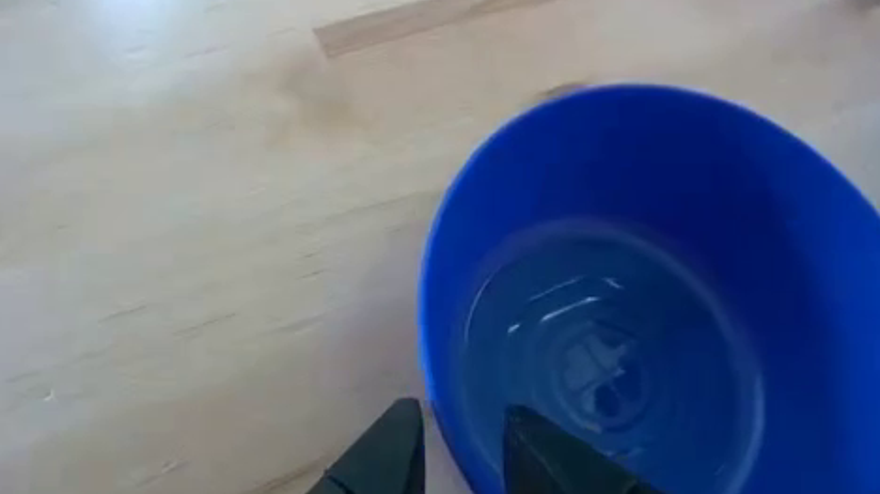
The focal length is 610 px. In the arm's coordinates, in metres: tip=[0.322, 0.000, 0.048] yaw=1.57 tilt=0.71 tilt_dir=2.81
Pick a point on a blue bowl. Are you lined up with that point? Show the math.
Blue bowl: pixel (670, 290)
Where the gripper would land if lowered vertically: (408, 454)
Offset right in the picture ≈ 0.072 m
Offset up in the picture ≈ 0.046 m
Picture right, in the arm's axes = (cos(yaw), sin(yaw)) = (cos(1.57), sin(1.57)) = (0.001, 1.000)
Picture up, in the arm's axes = (-sin(yaw), cos(yaw)) = (-1.000, 0.001)
Move = offset right · picture right + offset up · picture up = 0.072 · (0.001, 1.000) + 0.046 · (-1.000, 0.001) = (-0.046, 0.072) m
Goal = tip + move = (0.322, 0.000) + (-0.046, 0.072) = (0.276, 0.072) m
Length of the move = √((-0.046)² + 0.072²) = 0.085 m
Lined up (within 0.02 m)? 0.085 ≥ 0.02, so no
